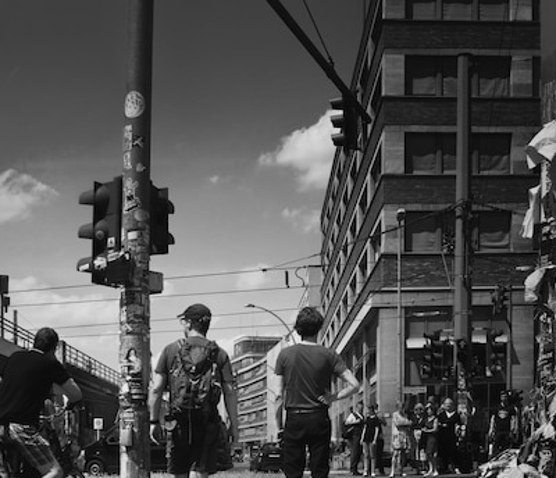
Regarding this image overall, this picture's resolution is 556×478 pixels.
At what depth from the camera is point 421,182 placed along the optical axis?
47346 mm

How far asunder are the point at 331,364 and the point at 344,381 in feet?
0.73

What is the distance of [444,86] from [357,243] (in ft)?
38.6

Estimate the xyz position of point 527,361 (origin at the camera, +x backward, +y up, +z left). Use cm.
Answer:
(-4554, -502, -1019)

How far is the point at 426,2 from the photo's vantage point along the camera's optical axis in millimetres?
49182

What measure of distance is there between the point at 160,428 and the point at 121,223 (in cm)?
170

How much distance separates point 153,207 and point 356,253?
49.6 meters

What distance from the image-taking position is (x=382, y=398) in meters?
46.4

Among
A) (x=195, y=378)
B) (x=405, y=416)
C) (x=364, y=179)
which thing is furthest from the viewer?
(x=364, y=179)

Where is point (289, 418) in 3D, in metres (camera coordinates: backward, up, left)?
(-8.12, -1.31, -0.09)

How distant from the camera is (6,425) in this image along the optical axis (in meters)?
8.40

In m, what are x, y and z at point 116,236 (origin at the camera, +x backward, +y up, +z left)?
(-8.87, 0.02, 1.28)

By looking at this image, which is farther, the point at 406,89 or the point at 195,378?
the point at 406,89

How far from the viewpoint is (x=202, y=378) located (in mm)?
7976

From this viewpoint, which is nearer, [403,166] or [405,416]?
[405,416]

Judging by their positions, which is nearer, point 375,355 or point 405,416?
point 405,416

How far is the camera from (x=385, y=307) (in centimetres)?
4708

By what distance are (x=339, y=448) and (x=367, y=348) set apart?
6.96 meters

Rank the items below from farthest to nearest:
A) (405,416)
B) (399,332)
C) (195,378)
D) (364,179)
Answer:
(364,179) > (399,332) > (405,416) > (195,378)

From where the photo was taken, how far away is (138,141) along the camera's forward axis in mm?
8872

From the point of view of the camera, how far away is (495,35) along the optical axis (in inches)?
1915

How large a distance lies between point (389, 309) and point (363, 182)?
11.0 metres

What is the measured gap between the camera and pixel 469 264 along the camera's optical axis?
91.1 feet
